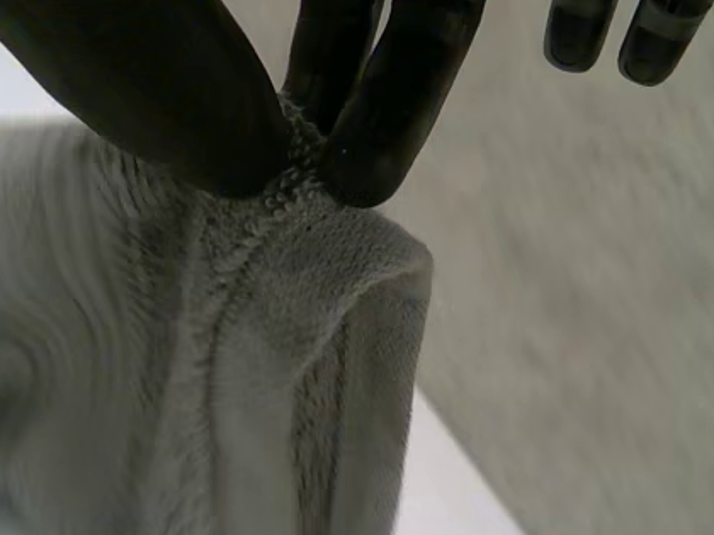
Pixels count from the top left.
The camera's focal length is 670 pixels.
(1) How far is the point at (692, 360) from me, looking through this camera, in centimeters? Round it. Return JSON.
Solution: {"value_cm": 55}
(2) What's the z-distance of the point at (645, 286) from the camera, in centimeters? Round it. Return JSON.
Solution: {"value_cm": 56}
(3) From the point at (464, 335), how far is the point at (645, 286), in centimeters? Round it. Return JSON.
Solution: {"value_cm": 16}
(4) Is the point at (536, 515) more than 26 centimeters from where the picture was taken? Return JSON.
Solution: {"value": true}
